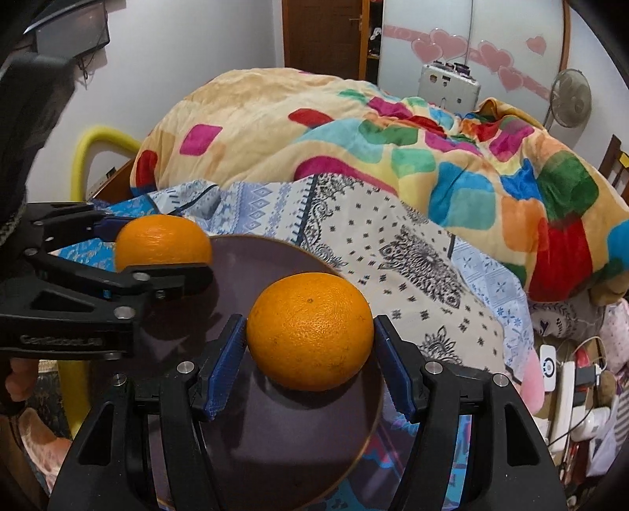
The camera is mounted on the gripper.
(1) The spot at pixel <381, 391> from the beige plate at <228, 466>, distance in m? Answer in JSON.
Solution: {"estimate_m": null}
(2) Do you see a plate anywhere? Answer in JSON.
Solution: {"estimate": true}
